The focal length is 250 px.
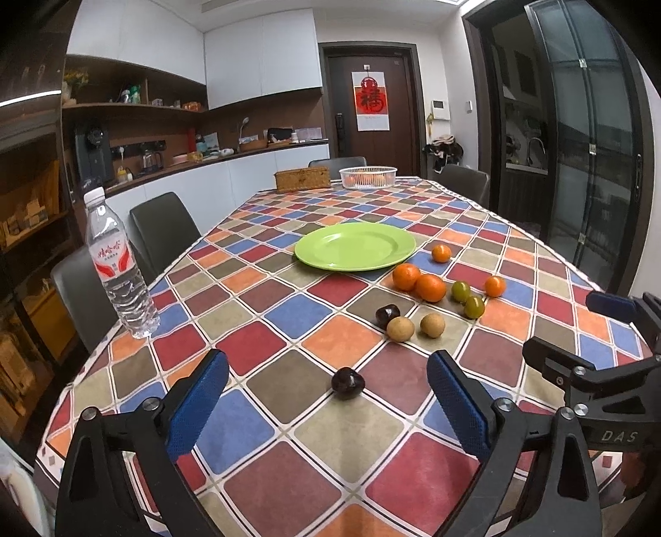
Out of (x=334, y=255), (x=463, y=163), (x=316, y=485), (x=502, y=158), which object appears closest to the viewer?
(x=316, y=485)

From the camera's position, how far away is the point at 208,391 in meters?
0.087

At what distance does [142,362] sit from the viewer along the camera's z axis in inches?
9.98

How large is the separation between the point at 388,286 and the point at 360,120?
8.095 feet

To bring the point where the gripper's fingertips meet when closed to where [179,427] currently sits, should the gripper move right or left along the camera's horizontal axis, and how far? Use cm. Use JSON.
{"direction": "left", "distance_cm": 4.7}

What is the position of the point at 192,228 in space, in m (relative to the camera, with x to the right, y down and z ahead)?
(-0.711, -0.273, 1.182)

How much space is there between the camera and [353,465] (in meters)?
0.151

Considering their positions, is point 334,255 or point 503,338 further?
point 334,255

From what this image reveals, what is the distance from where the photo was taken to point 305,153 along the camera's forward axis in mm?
1974

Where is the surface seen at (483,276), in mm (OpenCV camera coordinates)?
(250, -7, 352)

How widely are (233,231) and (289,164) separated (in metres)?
1.590

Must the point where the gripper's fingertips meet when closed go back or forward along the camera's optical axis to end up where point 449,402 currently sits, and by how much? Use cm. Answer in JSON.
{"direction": "back", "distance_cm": 4.8}

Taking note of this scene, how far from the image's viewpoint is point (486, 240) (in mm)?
472

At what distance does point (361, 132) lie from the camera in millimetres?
2258

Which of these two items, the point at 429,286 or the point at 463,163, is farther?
the point at 463,163

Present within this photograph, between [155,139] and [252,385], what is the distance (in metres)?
2.121

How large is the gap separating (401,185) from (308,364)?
3.354 feet

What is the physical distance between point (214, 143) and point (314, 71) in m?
1.190

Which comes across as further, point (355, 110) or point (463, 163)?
point (355, 110)

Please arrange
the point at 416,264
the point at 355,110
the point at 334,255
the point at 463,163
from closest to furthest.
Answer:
the point at 416,264 < the point at 334,255 < the point at 463,163 < the point at 355,110

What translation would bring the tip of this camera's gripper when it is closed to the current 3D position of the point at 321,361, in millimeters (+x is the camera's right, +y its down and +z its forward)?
(-6, 48, 120)

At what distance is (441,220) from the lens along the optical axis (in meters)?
0.593

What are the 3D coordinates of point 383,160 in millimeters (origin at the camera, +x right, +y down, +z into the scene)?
(584, -1257, 2396)

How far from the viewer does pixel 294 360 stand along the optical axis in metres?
0.255

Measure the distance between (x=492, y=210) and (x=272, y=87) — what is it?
214.7cm

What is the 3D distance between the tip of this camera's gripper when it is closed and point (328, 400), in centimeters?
10.6

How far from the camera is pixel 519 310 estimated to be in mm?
269
